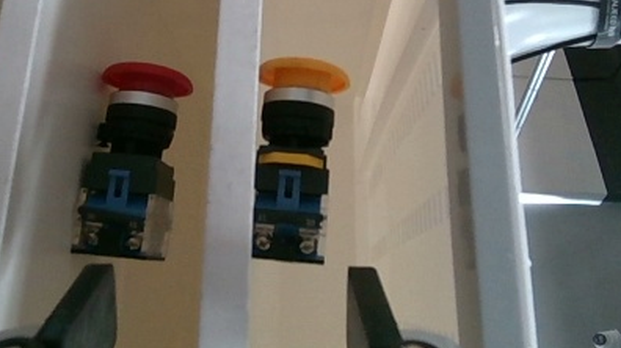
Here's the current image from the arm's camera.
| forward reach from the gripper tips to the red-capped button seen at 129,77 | 8.9 centimeters |
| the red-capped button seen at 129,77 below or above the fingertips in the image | above |
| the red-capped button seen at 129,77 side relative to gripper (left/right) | left |
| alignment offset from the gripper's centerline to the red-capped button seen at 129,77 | left 4.6 centimeters / up 5.8 centimeters |
